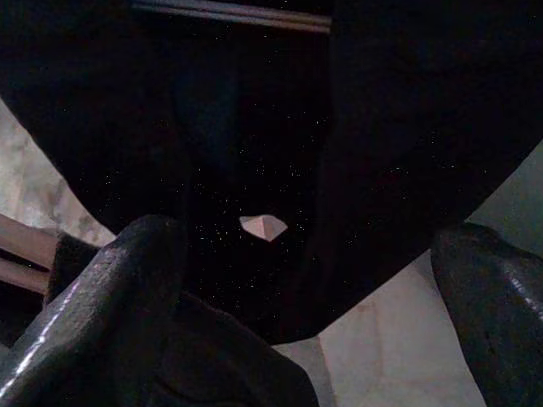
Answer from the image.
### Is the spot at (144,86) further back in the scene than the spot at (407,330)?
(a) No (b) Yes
(a)

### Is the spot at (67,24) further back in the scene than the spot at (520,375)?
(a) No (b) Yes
(b)

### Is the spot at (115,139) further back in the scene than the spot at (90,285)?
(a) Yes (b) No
(a)

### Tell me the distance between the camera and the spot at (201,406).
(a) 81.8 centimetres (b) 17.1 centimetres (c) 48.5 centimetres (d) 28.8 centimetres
(b)

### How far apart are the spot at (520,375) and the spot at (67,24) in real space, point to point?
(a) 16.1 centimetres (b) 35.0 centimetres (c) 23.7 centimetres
(c)

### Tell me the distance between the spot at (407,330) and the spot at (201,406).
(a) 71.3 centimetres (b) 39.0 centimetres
(a)

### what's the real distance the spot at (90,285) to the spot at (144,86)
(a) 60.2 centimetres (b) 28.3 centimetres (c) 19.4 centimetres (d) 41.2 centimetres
(c)

